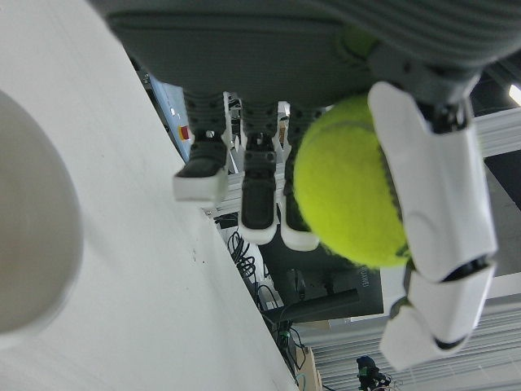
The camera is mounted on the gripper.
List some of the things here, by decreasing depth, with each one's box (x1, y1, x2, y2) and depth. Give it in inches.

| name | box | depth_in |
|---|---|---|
| black monitor | [259, 226, 383, 323] | 45.6 |
| white cup | [0, 91, 82, 349] | 6.8 |

